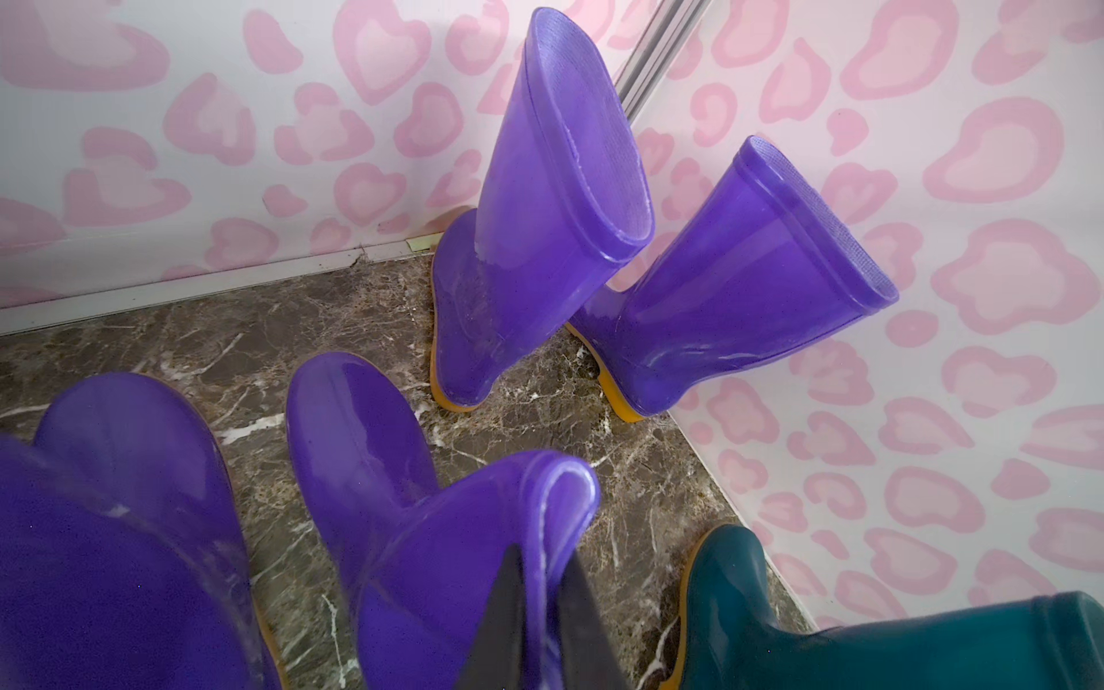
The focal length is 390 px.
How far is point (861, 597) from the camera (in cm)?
47.0
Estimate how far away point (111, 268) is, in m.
0.306
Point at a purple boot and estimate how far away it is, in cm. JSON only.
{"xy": [765, 276], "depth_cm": 30.9}
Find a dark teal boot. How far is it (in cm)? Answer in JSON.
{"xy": [857, 652], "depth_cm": 24.7}
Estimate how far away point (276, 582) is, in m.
0.264
